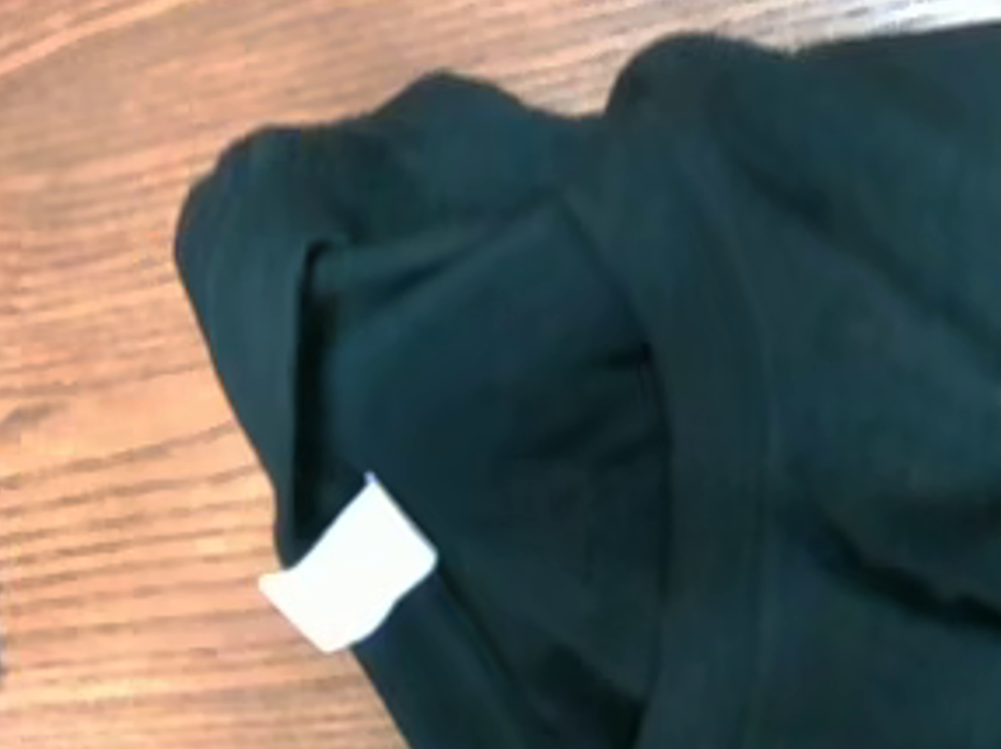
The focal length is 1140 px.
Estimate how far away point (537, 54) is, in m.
0.25
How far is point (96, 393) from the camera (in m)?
0.29
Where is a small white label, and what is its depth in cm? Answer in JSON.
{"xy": [365, 565], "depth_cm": 26.8}
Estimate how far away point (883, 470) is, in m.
0.24
